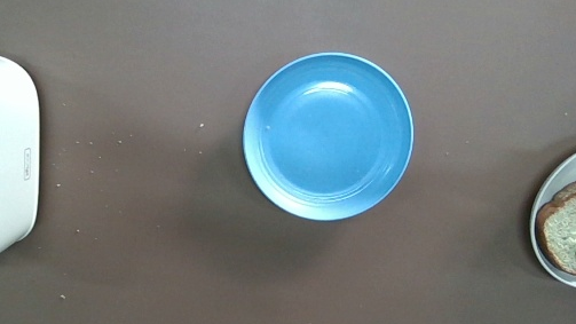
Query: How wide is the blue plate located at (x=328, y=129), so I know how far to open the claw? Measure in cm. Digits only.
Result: 19.6
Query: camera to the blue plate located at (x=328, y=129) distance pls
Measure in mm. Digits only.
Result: 537
